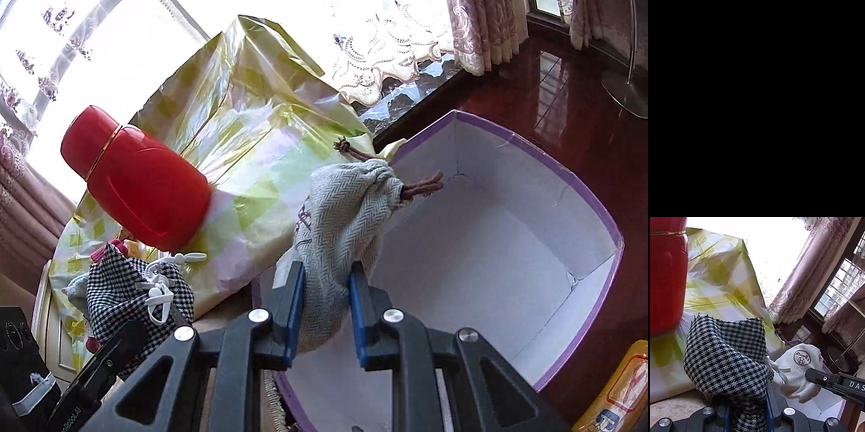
the red flask at x=652, y=266 z-depth:
13.5 centimeters
the checked tablecloth at x=715, y=273 depth (from camera):
42.0 centimeters
depth reading for point x=838, y=312:
169.5 centimeters
point x=718, y=252 depth from viewpoint:
40.8 centimeters
depth of point x=828, y=364:
149.5 centimeters
distance from camera to point x=800, y=268:
111.6 centimeters
deeper object, point x=659, y=329 vs point x=835, y=411:
point x=835, y=411
